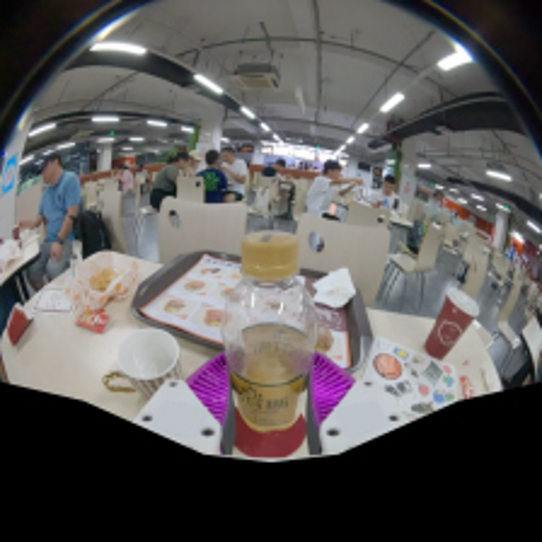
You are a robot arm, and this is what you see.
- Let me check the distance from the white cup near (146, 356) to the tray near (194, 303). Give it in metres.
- 0.162 metres
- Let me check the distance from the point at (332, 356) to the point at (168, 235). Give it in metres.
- 0.682 metres
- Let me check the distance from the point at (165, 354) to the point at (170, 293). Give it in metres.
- 0.182 metres
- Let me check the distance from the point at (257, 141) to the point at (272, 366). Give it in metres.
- 8.040 metres
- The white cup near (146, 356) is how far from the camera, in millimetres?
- 210 millimetres
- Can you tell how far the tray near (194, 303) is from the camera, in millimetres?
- 365 millimetres
